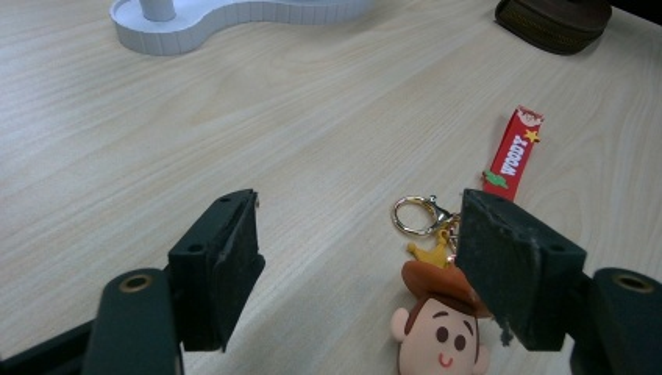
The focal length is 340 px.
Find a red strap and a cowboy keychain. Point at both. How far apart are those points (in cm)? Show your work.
Red strap: pixel (501, 178), depth ≈ 18.3 cm
Cowboy keychain: pixel (434, 328), depth ≈ 11.2 cm
Difference across the image ≈ 7.8 cm
Depth difference = 18.3 - 11.2 = 7.1 cm
Distance = sqrt(difference across the image^2 + depth difference^2) = sqrt(7.8^2 + 7.1^2) = 10.5 cm
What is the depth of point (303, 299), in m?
0.134
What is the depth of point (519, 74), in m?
0.278
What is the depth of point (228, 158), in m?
0.173
